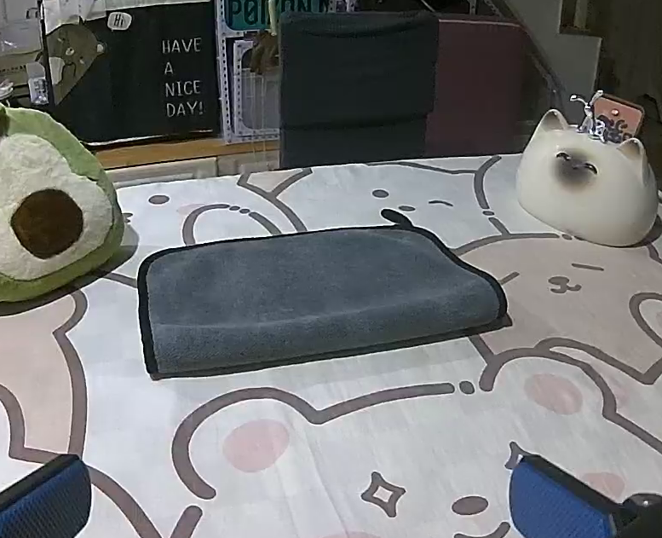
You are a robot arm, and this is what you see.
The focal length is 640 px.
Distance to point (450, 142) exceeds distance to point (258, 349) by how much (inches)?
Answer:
69.6 in.
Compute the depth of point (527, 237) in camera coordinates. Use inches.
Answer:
26.7 in.
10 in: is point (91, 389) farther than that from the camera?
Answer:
Yes.
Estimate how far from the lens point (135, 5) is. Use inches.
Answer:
78.7 in.
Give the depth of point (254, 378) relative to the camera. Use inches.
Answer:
18.5 in.
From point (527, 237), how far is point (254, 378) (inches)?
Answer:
14.3 in.
